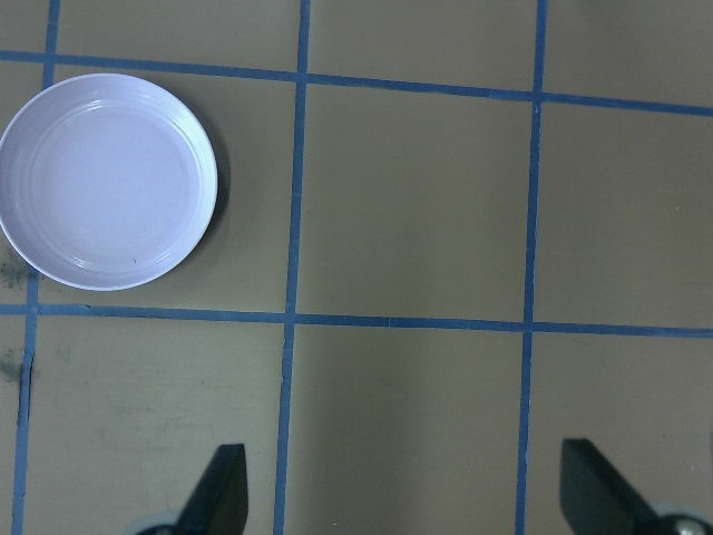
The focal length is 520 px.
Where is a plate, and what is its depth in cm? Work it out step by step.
Location: (109, 175)
Edges: (108, 74), (108, 289)
Size in pixels = 289 − 74 = 215 px
Actual size ≈ 19.7 cm
Depth = focal length × actual size ÷ size in pixels = 520 × 19.7 ÷ 215 = 47.6 cm
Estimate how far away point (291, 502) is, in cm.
49.3
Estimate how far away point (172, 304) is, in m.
0.490
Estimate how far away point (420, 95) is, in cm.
51.9
